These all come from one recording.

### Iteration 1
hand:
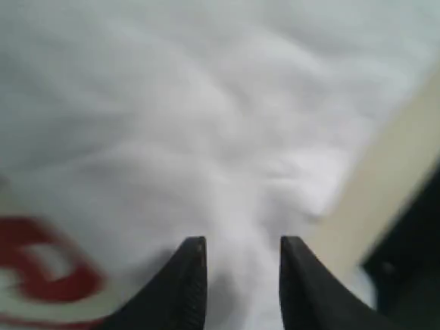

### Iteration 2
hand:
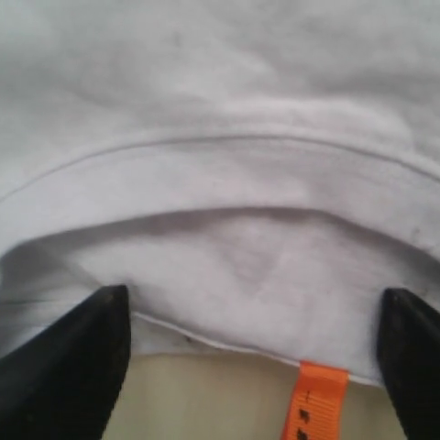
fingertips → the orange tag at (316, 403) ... 2.4 cm
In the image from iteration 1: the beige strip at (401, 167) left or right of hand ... right
